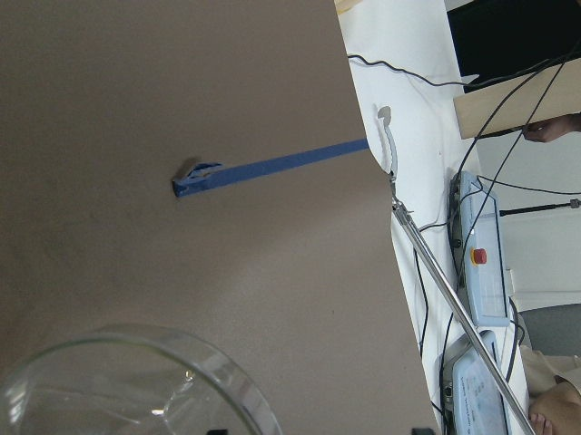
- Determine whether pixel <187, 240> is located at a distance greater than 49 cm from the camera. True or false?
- False
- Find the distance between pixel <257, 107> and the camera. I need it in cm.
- It's about 29.2 cm away.
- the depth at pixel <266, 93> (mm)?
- Approximately 302 mm.
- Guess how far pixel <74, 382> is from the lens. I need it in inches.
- I'd say 7.1 in.
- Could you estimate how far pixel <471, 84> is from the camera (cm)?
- The depth is 97.5 cm.
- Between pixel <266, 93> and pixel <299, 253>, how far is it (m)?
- Estimated: 0.117 m.
